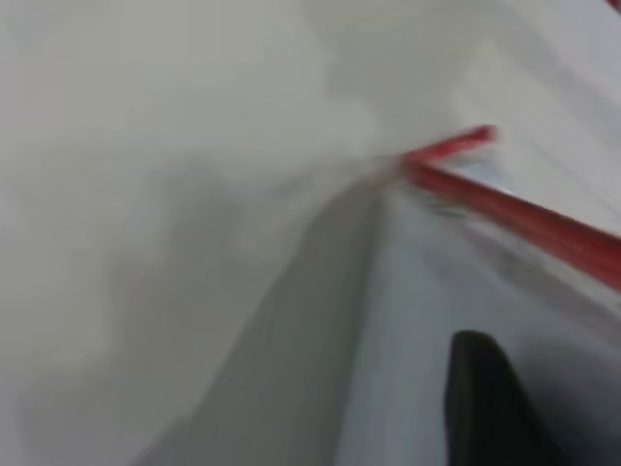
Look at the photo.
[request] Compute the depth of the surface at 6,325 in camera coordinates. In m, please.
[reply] Around 0.187m.
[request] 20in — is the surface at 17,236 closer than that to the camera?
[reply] Yep.
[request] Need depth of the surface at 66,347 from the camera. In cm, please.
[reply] Around 19.3cm.
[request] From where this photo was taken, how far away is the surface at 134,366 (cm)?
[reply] Around 20.2cm.
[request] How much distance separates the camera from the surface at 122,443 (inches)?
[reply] Around 7.5in.
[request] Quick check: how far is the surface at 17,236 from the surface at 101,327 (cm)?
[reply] Around 4.0cm.
